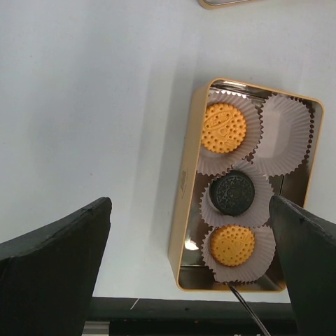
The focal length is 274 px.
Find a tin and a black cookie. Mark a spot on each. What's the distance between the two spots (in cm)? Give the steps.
Tin: pixel (182, 211), depth: about 25.5 cm
Black cookie: pixel (231, 192), depth: about 27.4 cm
Offset in the image plane: about 5.1 cm
Depth offset = 27.4 - 25.5 = 1.9 cm
Total distance = sqrt(offset in the image plane^2 + depth offset^2) = sqrt(5.1^2 + 1.9^2) = 5.4 cm
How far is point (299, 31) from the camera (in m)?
0.285
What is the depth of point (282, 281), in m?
0.273
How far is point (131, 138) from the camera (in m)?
0.263
